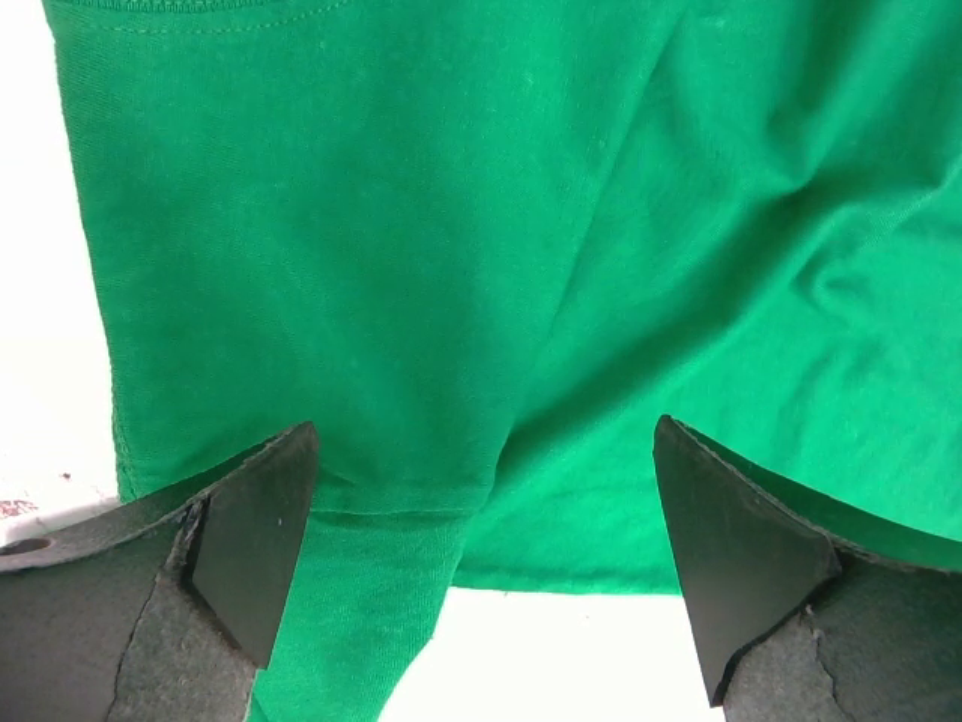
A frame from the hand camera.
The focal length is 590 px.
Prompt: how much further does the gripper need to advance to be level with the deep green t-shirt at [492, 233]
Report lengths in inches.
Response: 2.2

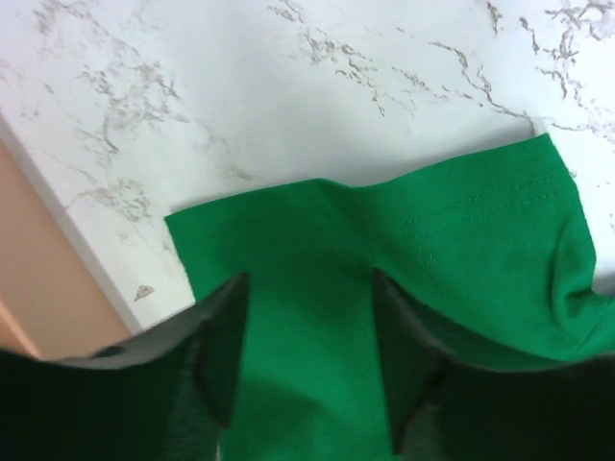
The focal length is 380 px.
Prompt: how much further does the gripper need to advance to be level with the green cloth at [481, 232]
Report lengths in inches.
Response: 0.3

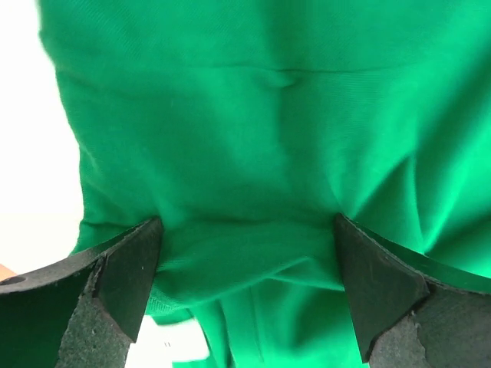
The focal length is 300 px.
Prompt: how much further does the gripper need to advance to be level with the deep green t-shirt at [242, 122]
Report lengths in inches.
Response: 0.7

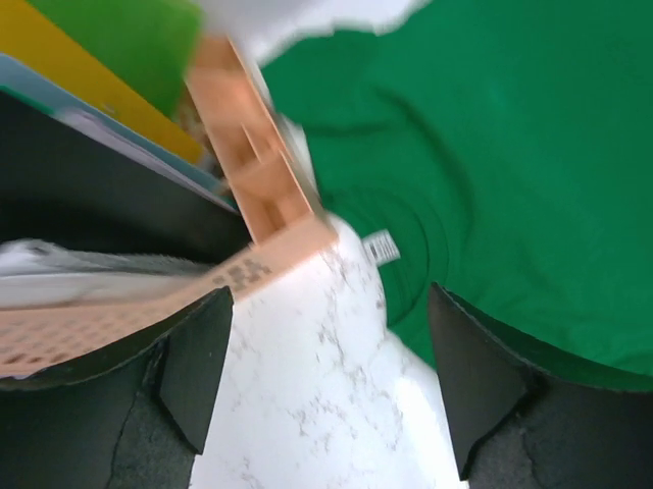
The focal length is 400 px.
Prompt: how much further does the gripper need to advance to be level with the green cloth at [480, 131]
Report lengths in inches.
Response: 11.2

